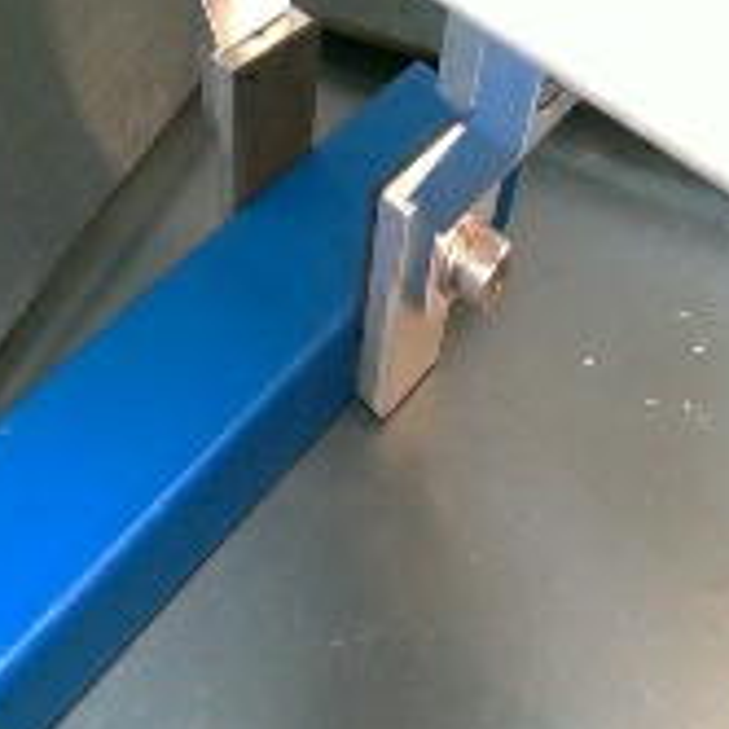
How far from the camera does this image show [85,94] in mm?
159

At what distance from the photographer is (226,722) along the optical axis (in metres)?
0.109

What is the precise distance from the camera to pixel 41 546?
0.114 meters

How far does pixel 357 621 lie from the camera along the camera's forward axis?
0.120 m

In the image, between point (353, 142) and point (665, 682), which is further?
point (353, 142)

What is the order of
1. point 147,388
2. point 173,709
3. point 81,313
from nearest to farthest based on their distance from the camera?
point 173,709, point 147,388, point 81,313

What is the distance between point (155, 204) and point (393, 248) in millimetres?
75

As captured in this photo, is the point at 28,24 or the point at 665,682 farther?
the point at 28,24

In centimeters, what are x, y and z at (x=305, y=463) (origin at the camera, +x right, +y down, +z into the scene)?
(-1.2, 1.5, 13.7)

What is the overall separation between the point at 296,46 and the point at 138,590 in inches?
3.66

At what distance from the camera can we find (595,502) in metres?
0.135

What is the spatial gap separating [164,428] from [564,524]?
0.077 metres

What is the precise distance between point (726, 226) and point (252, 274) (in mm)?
114

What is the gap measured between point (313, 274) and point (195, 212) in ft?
0.133

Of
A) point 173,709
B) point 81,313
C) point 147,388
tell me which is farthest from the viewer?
point 81,313

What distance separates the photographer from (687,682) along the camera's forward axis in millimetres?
118

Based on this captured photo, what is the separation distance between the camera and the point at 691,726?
0.376ft

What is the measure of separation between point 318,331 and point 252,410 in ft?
0.065

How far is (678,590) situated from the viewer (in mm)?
127

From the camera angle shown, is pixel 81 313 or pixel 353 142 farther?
pixel 353 142

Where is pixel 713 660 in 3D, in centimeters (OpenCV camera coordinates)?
(5.9, 3.8, 12.1)

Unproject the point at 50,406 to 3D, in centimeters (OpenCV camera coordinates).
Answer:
(-6.1, 0.6, 12.8)

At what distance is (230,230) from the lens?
0.157m
